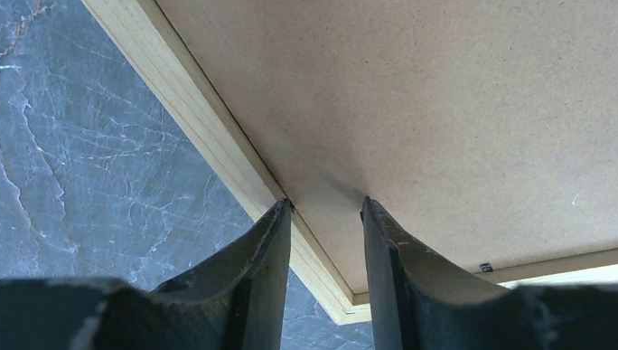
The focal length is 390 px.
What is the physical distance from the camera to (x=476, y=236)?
6.29 inches

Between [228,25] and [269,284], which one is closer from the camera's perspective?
[269,284]

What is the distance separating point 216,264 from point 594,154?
126 mm

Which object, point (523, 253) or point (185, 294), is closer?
point (185, 294)

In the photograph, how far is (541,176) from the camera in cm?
13.6

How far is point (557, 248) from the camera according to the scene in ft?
0.519

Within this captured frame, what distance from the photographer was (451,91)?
12.0 cm

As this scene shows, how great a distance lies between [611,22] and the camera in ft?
0.326

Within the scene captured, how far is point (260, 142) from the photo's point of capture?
0.142 m

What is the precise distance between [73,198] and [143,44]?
4.23 inches

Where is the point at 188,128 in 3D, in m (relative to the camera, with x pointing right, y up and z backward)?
(-0.041, 0.016, -0.134)

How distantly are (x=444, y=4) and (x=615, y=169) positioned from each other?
8.7cm

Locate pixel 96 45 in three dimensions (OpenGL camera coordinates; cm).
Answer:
(-7.2, 4.4, -13.5)

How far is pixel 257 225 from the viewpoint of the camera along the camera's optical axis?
0.116 metres

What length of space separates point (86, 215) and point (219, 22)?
0.434 feet

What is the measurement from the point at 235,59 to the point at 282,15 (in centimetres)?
2.1

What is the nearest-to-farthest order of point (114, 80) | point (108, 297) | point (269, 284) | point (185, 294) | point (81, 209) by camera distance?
point (108, 297) → point (185, 294) → point (269, 284) → point (114, 80) → point (81, 209)

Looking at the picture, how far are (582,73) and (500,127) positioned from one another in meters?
0.028

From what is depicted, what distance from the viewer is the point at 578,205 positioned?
0.466ft

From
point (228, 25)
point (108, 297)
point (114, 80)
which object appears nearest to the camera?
point (108, 297)

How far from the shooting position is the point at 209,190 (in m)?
0.175

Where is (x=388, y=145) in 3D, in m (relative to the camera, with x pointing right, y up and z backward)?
(0.028, 0.011, -0.136)

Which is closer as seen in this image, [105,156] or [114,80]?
[114,80]
